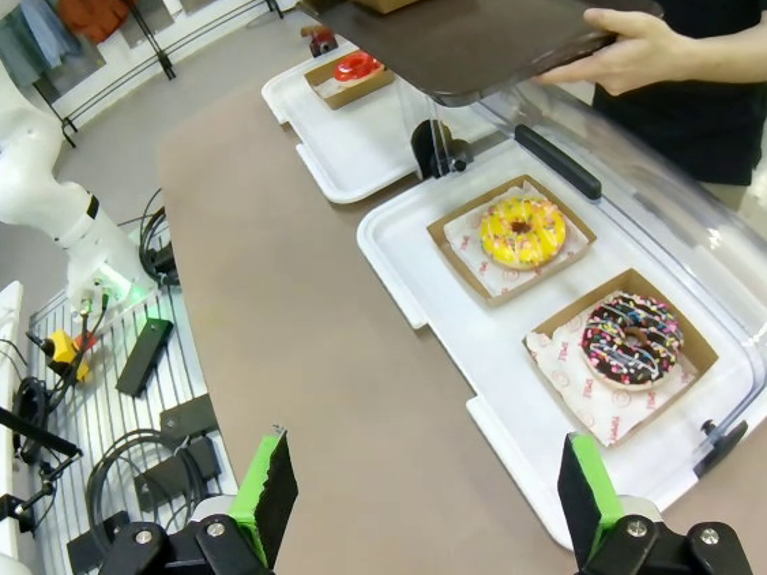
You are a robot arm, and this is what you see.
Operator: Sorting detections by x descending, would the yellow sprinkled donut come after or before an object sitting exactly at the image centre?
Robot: before
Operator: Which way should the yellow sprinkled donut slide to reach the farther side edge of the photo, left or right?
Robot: left
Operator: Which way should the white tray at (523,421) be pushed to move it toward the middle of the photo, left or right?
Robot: left
